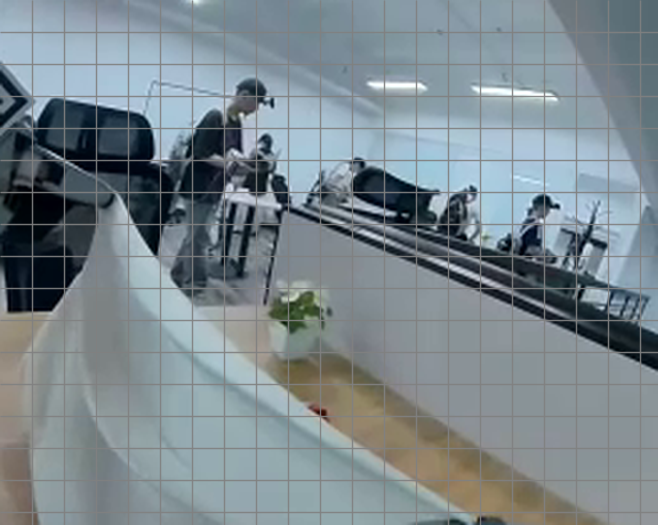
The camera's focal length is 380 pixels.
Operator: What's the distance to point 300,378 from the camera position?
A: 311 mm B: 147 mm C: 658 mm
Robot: C
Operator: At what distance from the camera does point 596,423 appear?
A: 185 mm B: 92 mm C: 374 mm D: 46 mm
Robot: C
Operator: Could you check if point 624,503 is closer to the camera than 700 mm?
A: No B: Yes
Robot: B
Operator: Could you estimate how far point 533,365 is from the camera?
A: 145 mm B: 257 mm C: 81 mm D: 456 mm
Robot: D
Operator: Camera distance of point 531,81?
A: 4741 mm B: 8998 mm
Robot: A
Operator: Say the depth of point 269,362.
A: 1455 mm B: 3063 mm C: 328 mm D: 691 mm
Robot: D
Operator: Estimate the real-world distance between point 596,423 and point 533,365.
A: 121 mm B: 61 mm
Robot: A
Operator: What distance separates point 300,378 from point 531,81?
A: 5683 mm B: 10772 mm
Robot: A
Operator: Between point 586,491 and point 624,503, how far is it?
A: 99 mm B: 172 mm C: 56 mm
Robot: C
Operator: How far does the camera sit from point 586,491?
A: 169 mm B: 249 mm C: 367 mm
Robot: C
